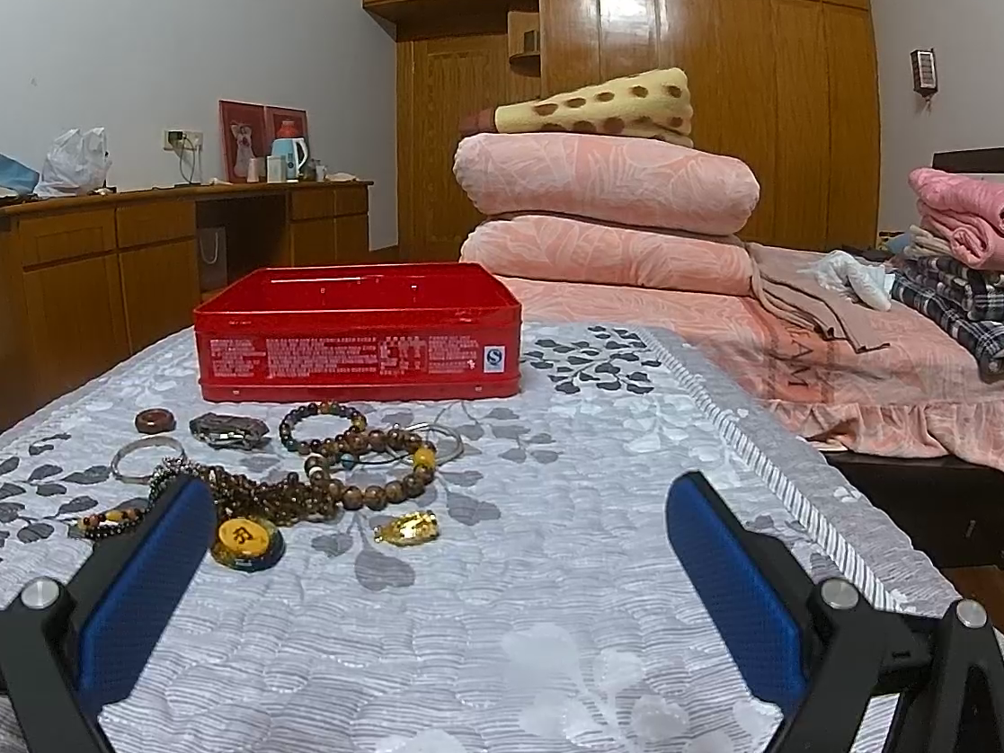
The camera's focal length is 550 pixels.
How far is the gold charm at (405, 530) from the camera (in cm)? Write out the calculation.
Real size ≈ 3.0 cm
Endpoints: (375, 538), (438, 522)
Size in pixels = √((438 − 375)² + (538 − 522)²) = 65 px
Depth = focal length × real size ÷ size in pixels = 550 × 3.0 ÷ 65 = 25.4 cm
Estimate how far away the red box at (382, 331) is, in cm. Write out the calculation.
Real size ≈ 23.6 cm
Endpoints: (196, 334), (519, 330)
Size in pixels = √((519 − 196)² + (334 − 330)²) = 323 px
Depth = focal length × real size ÷ size in pixels = 550 × 23.6 ÷ 323 = 40.2 cm
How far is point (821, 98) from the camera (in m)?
2.625
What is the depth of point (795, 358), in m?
0.783
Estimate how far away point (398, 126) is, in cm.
419.0
